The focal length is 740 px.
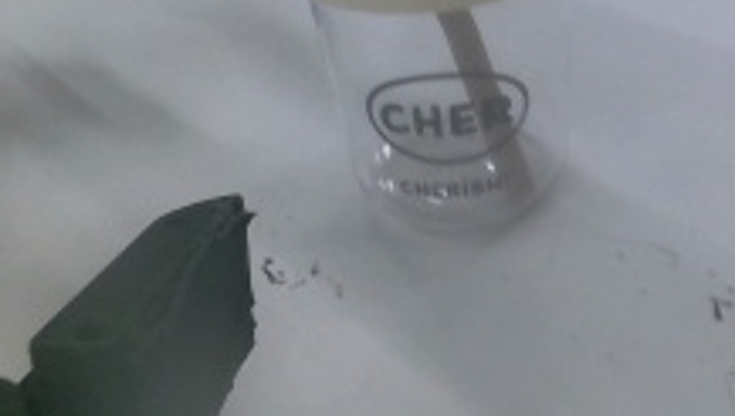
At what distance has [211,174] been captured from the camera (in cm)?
27.2

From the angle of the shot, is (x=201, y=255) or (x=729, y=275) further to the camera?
(x=729, y=275)

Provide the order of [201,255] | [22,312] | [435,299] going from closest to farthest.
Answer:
[201,255]
[435,299]
[22,312]

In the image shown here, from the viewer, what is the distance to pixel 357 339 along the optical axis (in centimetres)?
20.7

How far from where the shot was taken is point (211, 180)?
0.270 m

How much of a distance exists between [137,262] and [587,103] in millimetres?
217

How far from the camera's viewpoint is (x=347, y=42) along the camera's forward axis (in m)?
0.184

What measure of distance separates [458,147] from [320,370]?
7.1cm

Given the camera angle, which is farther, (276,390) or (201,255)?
(276,390)

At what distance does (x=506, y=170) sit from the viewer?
206 mm

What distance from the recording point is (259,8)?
36.1 centimetres

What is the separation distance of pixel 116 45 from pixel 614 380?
10.93 inches

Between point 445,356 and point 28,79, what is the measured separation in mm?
247

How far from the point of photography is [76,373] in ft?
0.219

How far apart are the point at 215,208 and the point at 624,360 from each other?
0.134m

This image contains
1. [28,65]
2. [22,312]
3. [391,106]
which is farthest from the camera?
[28,65]

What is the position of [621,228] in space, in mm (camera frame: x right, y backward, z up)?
(78, -218, -6)

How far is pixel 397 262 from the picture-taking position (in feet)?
0.740

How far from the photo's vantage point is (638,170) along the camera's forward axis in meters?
0.235

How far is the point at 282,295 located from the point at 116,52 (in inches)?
7.26

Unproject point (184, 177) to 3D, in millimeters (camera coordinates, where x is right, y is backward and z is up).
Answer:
(-65, -274, 11)

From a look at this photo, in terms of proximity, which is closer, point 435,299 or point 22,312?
point 435,299

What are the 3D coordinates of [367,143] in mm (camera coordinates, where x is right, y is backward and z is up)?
(1, -209, 18)
